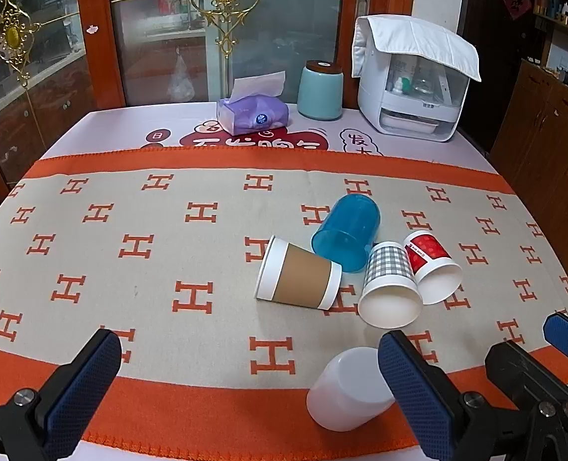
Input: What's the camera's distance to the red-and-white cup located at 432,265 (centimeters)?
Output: 32.3 centimetres
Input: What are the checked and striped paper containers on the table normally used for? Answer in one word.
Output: Drinking
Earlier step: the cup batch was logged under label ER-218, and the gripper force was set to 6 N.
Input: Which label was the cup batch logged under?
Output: Label ER-218
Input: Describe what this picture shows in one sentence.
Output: Several cups lie on a table covered with a beige and orange patterned cloth, with a tissue box and other household items at the far end and dark gripper fingers in the foreground.
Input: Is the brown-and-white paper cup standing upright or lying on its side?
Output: The brown-and-white paper cup is lying on its side.
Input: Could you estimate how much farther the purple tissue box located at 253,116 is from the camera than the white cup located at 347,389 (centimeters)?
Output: 41.2 centimetres
